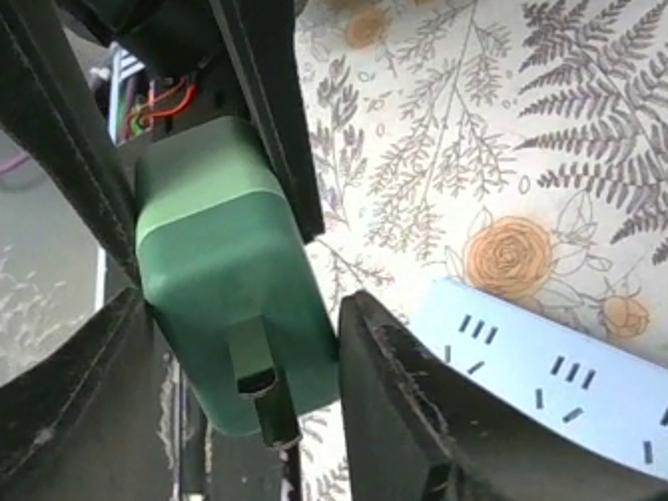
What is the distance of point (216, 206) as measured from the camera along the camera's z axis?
0.14m

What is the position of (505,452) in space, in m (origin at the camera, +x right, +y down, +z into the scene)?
(0.015, 0.018, 0.080)

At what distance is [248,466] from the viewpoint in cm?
42.1

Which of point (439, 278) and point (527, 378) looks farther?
point (439, 278)

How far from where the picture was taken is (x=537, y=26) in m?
0.43

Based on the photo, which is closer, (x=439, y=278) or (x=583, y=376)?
(x=583, y=376)

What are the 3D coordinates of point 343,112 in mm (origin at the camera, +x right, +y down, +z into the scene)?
(4, -77, 478)

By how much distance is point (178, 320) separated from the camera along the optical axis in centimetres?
13.7

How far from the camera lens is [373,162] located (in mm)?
454

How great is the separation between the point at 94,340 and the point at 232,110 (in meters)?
0.41

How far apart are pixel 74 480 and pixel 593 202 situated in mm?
336

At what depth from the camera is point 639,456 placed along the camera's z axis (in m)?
0.31

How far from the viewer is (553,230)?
1.273 feet

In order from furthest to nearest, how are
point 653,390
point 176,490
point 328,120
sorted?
point 328,120 → point 176,490 → point 653,390

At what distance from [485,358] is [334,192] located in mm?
144

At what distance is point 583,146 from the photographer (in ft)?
1.30

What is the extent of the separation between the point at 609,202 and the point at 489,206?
0.05 meters

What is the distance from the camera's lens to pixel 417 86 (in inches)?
18.03

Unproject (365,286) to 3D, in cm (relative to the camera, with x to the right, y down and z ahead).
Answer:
(1.4, 1.7, 42.7)

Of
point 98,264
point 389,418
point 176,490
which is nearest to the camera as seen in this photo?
point 389,418

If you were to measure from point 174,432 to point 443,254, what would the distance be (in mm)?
167

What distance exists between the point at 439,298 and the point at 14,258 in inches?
13.22

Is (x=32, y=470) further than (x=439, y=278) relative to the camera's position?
No
